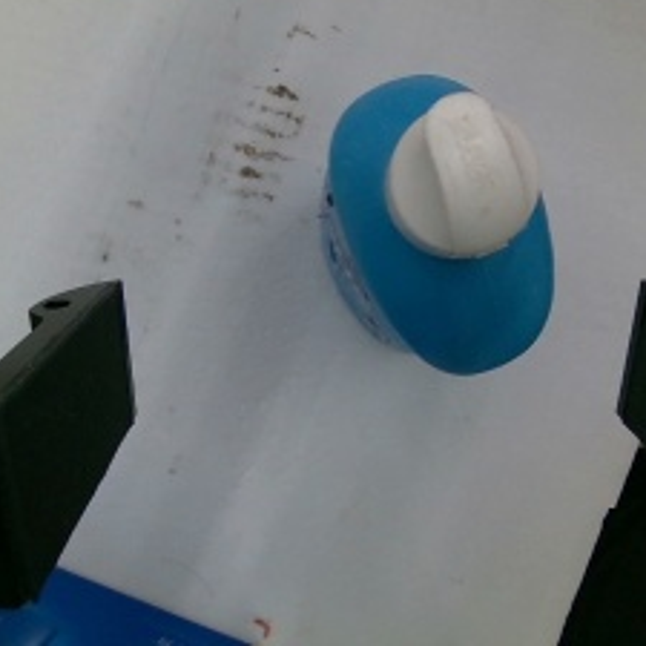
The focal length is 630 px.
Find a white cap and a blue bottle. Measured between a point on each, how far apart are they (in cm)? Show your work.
White cap: pixel (463, 165), depth ≈ 12.5 cm
Blue bottle: pixel (437, 251), depth ≈ 13.7 cm
Offset in the image plane ≈ 1.7 cm
Depth offset = 13.7 - 12.5 = 1.2 cm
Distance = sqrt(offset in the image plane^2 + depth offset^2) = sqrt(1.7^2 + 1.2^2) = 2.1 cm
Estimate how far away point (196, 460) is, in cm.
32.0
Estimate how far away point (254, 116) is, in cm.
32.4
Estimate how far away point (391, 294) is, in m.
0.163
